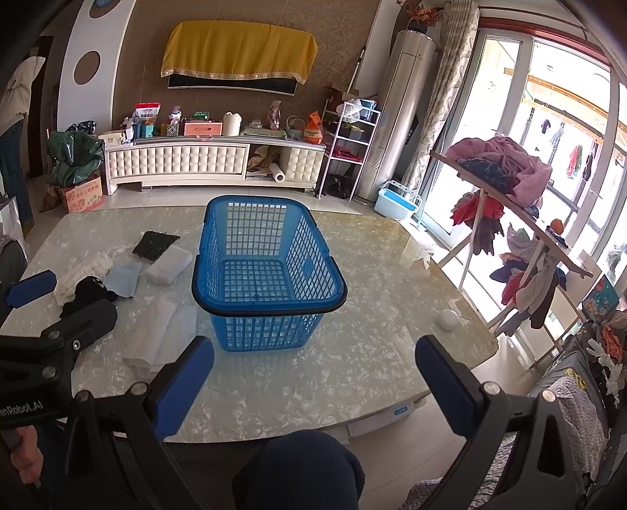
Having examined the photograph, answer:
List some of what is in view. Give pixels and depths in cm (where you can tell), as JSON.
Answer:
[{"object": "pale blue cloth", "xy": [124, 279], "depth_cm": 35.7}, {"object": "small white ball", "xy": [449, 318], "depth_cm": 46.7}, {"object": "white sponge", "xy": [167, 269], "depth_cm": 40.4}, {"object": "wooden rack", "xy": [510, 196], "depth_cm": 49.3}, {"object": "marbled table", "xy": [353, 365], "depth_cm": 36.0}, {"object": "black cloth", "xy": [88, 294]}]

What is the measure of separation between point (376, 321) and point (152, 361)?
0.392m

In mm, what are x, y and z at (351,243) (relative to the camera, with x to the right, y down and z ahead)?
(96, -64, 647)

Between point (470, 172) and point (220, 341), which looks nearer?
point (220, 341)

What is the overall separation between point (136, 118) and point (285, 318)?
5.977 feet

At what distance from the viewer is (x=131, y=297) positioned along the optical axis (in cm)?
33.3

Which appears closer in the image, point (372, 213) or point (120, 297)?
point (120, 297)

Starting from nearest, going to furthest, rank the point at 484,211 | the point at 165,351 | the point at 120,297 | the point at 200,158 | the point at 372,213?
the point at 165,351
the point at 120,297
the point at 484,211
the point at 200,158
the point at 372,213

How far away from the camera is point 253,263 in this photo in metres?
0.472

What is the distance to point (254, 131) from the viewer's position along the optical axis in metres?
1.482

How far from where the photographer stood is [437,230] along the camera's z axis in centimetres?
192.0

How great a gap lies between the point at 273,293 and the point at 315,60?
199.3 cm

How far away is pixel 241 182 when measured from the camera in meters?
1.665

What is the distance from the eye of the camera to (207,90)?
1.331 meters

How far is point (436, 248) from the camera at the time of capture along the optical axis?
176.6cm

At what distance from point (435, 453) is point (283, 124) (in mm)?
2181

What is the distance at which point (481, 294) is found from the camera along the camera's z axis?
1465mm

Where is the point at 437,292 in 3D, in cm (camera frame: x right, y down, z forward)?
(31.5, 6.5, 57.0)
